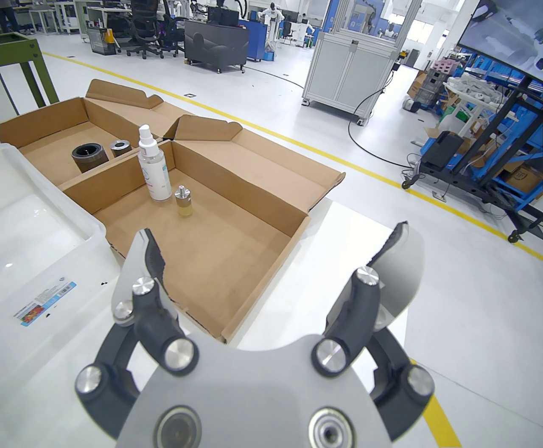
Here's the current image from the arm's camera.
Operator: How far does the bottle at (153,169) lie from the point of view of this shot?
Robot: 0.336 m from the camera.
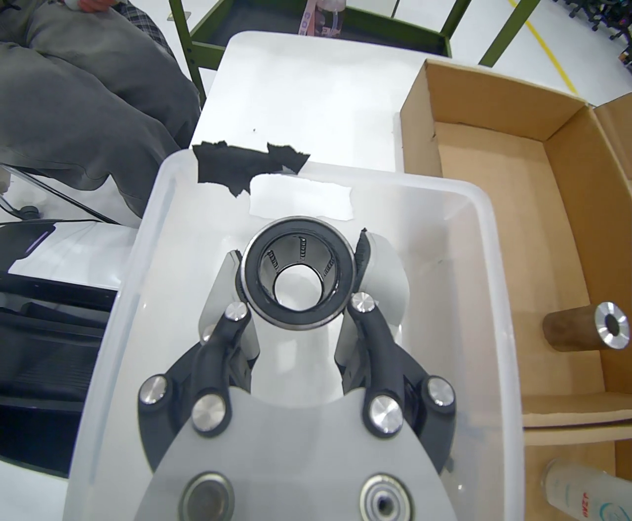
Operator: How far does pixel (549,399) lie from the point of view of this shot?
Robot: 0.185 m from the camera.
